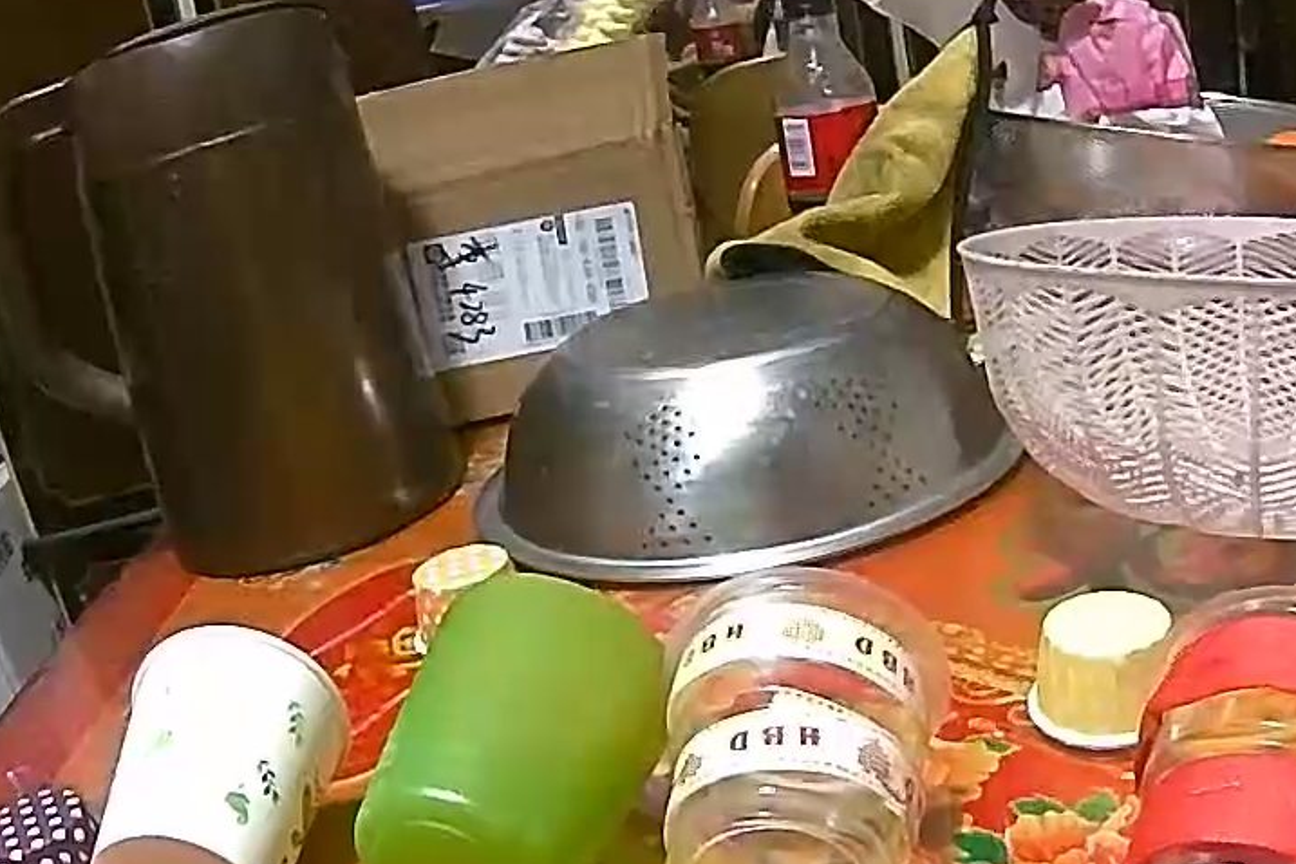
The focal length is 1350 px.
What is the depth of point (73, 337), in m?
0.620
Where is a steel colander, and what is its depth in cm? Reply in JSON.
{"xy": [743, 425], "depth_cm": 54.3}
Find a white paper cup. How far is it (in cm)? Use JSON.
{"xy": [232, 743], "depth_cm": 35.4}
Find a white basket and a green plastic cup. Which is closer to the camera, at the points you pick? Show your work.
White basket: pixel (1235, 376), depth ≈ 38.7 cm
Green plastic cup: pixel (512, 769), depth ≈ 32.7 cm
Depths: 32.7 < 38.7
Closer to the camera: green plastic cup
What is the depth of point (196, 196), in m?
0.560
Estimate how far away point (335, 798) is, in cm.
42.6
